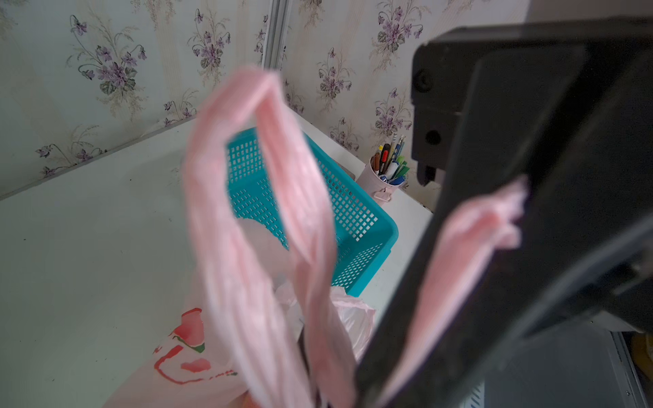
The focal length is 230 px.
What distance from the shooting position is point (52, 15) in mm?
326

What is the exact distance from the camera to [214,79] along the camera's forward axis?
0.623 metres

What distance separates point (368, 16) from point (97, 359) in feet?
2.631

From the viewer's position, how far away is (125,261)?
14.36 inches

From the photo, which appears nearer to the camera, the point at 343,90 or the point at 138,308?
the point at 138,308

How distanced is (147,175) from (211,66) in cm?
31.6

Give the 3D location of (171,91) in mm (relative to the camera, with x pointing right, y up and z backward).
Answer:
(-356, 243, -540)

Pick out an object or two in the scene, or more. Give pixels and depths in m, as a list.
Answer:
- pink pen cup (383,179): 0.536 m

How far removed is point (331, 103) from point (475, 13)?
410 mm

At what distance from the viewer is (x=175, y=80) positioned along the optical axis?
534 millimetres

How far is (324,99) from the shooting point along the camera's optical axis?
2.490 ft

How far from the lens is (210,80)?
2.015ft

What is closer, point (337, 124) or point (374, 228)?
point (374, 228)

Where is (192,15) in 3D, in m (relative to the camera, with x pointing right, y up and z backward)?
(-0.277, 0.372, -0.487)

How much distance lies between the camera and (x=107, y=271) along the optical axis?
1.147 feet

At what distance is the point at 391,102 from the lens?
2.184 feet

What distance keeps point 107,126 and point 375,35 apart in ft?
2.105

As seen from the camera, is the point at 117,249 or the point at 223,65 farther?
the point at 223,65
